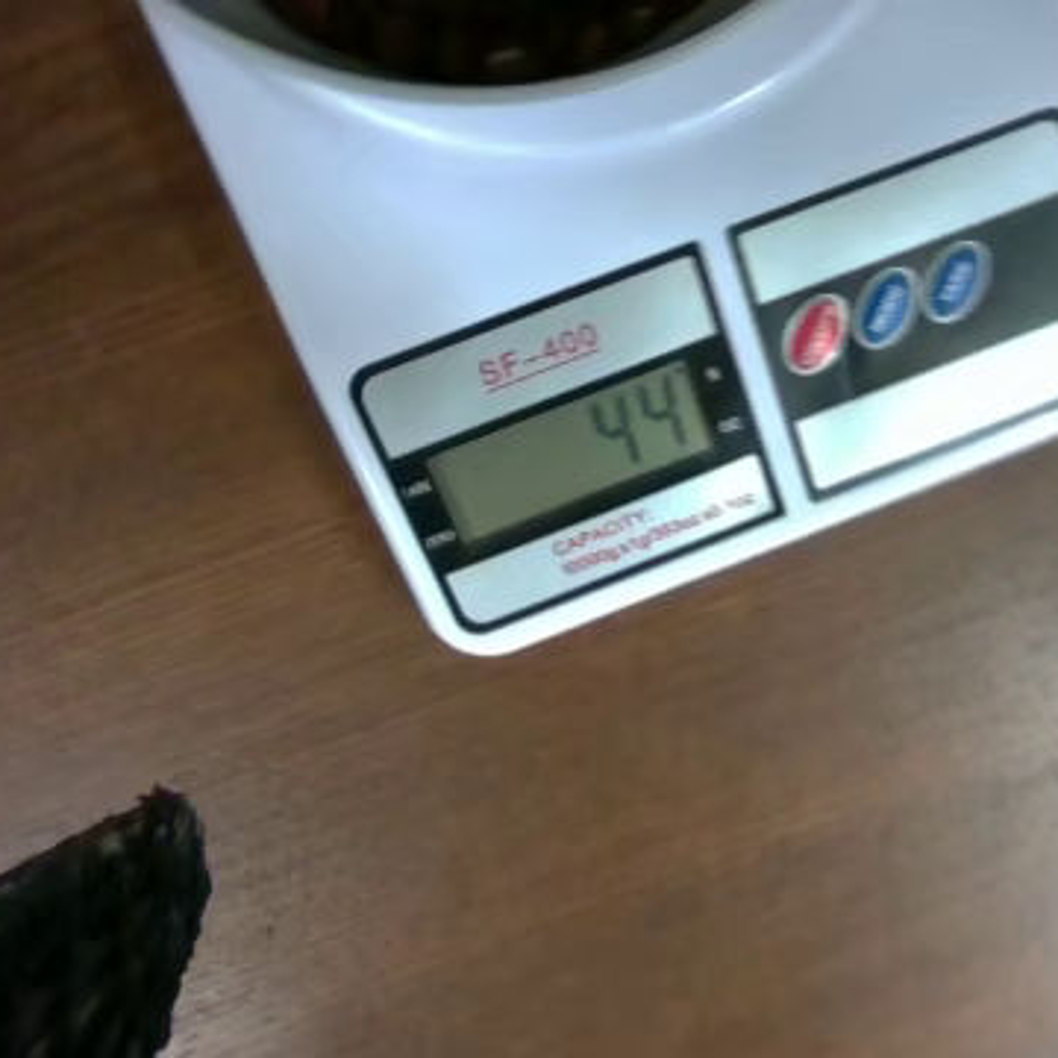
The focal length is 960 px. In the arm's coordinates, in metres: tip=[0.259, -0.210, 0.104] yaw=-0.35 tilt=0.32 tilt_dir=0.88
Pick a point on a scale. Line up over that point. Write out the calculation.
Scale: pixel (697, 289)
Where the gripper would land: (609, 624)
Error right in the picture ≈ 0.016 m
Error up in the picture ≈ 0.065 m
Picture right, in the arm's axes = (cos(yaw), sin(yaw)) = (cos(-0.35), sin(-0.35)) = (0.939, -0.343)
Picture up, in the arm's axes = (-sin(yaw), cos(yaw)) = (0.343, 0.939)
Move = error right · picture right + error up · picture up = 0.016 · (0.939, -0.343) + 0.065 · (0.343, 0.939) = (0.037, 0.056) m
New position = tip + move = (0.259, -0.210) + (0.037, 0.056) = (0.296, -0.154) m
Distance to move = √(0.037² + 0.056²) = 0.067 m
Lined up to begin with (within 0.02 m)? 0.067 ≥ 0.02, so no
